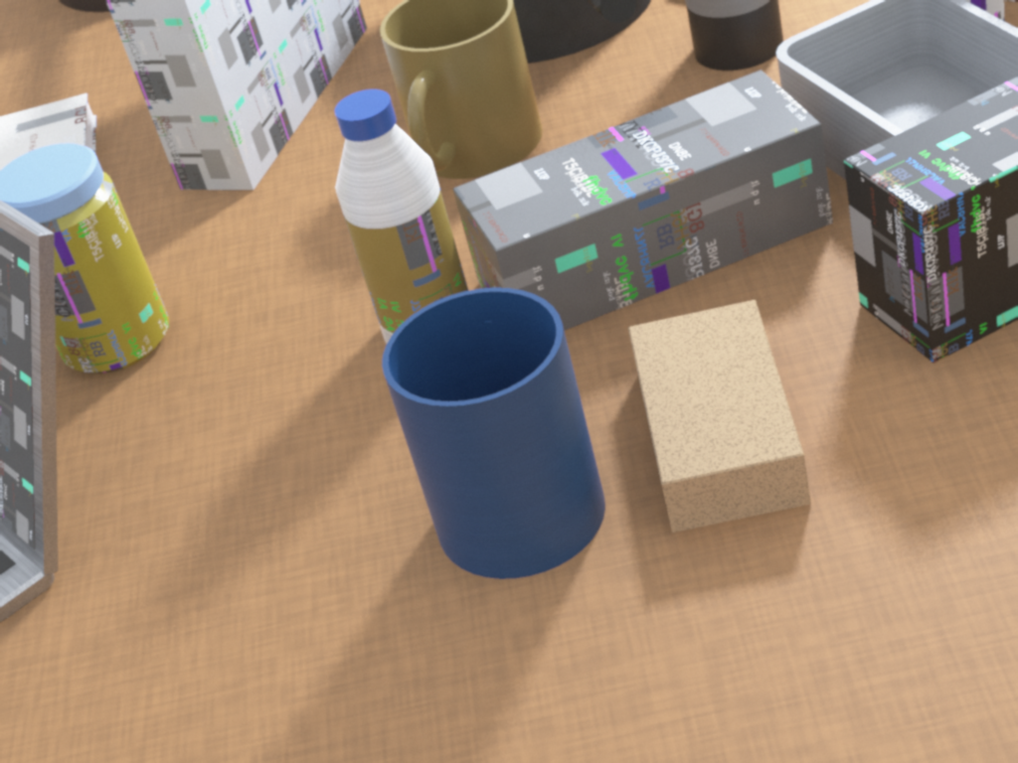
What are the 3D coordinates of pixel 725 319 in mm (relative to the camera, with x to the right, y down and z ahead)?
(112, -32, 923)

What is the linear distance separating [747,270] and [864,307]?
0.257ft

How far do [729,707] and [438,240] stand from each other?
1.066 feet

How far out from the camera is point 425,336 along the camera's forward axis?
0.856m

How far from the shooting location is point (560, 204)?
973 mm

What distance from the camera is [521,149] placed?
114.2cm

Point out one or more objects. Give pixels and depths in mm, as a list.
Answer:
- box (718, 417): 865 mm
- bottle (394, 213): 948 mm

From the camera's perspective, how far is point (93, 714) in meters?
0.848

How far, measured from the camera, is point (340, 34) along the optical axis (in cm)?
129.1

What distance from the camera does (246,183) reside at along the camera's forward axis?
1.184 metres

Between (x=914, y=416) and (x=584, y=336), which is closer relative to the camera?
(x=914, y=416)

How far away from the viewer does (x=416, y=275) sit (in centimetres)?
97.4

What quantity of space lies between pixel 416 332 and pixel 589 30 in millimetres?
449

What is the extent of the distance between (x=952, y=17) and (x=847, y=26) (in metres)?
0.063

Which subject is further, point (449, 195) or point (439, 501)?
point (449, 195)

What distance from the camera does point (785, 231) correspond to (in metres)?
1.014

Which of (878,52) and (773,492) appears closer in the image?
(773,492)

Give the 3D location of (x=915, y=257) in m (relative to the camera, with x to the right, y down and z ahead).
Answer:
(0.200, -0.061, 0.879)
